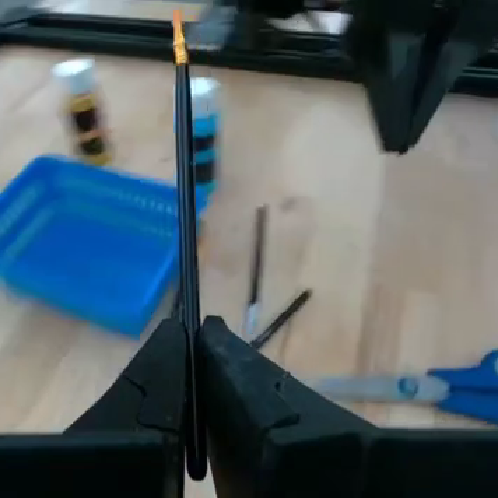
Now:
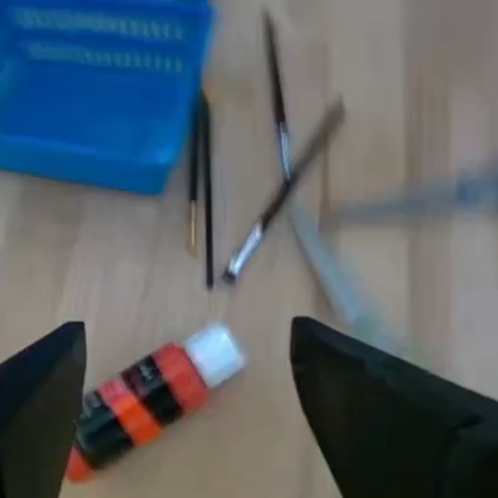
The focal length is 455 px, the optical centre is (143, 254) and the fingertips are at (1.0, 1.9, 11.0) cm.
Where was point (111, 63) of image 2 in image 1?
[124, 223]
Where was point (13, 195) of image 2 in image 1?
[21, 315]
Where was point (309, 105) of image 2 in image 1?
[282, 287]
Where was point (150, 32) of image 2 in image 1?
[156, 206]
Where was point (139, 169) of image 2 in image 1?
[118, 313]
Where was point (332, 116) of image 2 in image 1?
[300, 298]
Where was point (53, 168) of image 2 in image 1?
[56, 299]
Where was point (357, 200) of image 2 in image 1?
[307, 378]
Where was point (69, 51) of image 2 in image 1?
[94, 209]
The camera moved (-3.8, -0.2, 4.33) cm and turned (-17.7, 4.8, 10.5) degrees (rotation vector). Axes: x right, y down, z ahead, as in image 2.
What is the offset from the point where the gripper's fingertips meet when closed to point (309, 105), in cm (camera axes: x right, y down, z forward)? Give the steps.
In image 1: (282, 287)
Lens distortion: small
Without the rotation = (282, 287) rotated by (17.7, -4.8, -10.5) degrees = (236, 123)
Shift in x = 236 - 309 = -73 px
Pixels from centre = 236 - 143 = 93 px
Depth = (focal length * move right - pixels from centre * move ahead) / shift = (455 * (-3.8) - 93 * 4.33) / (-73) = (-1729 - 402.69) / (-73) = -2131.69 / (-73) = 29.2 cm
Right of the camera: about 10.8 cm
Down from the camera: about -9.7 cm
From the fingertips = (right, down, depth) - fingertips = (10.8, -9.7, 29.2) - (1.0, 1.9, 11.0) = (9.8, -11.6, 18.2) cm
Between the fingers? no
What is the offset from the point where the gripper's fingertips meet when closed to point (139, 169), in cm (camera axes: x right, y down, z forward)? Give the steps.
In image 1: (118, 313)
Lens distortion: small
Without the rotation = (118, 313) rotated by (17.7, -4.8, -10.5) degrees = (77, 179)
Shift in x = 77 - 139 = -62 px
Pixels from centre = 77 - 143 = -66 px
Depth = (focal length * move right - pixels from centre * move ahead) / shift = (455 * (-3.8) - (-66) * 4.33) / (-62) = (-1729 - (-285.78)) / (-62) = -1443.22 / (-62) = 23.3 cm
Right of the camera = (x - centre x) * depth / focal length = (139 - 143) * 23.3 / 455 = -0.2 cm
Down from the camera = (y - centre y) * depth / focal length = (169 - 254) * 23.3 / 455 = -4.4 cm
From the fingertips = (right, down, depth) - fingertips = (-0.2, -4.4, 23.3) - (1.0, 1.9, 11.0) = (-1.2, -6.3, 12.3) cm
Between the fingers? no
